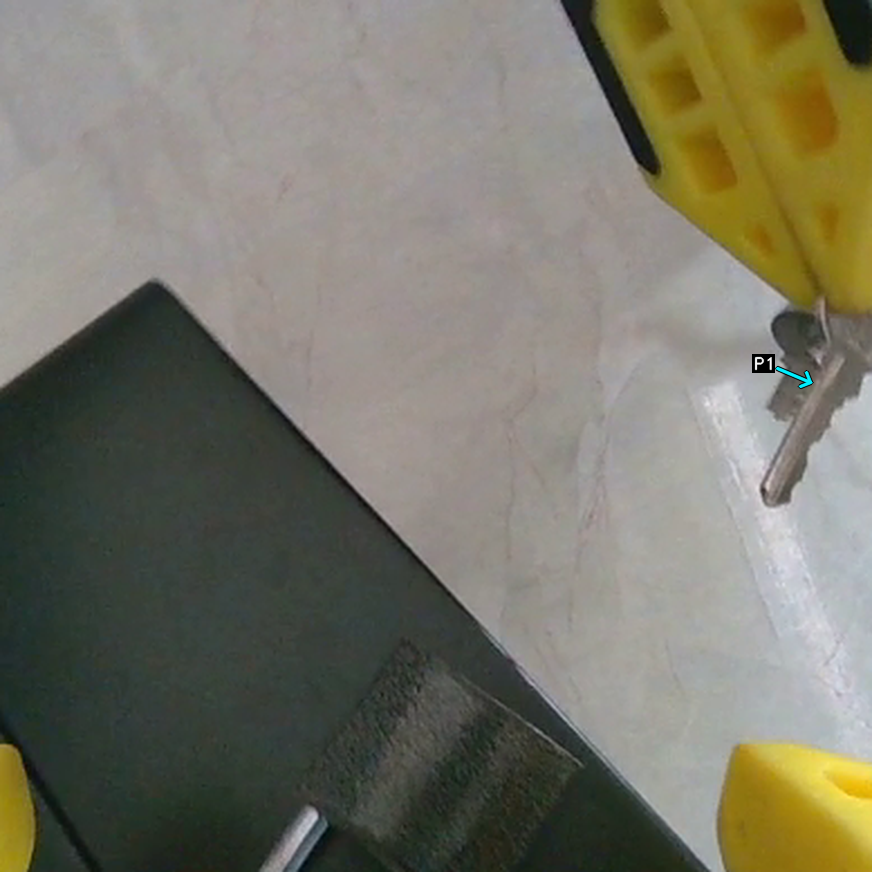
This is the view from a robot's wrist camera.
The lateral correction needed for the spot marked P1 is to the right.
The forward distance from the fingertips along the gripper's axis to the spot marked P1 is 1.9 inches.
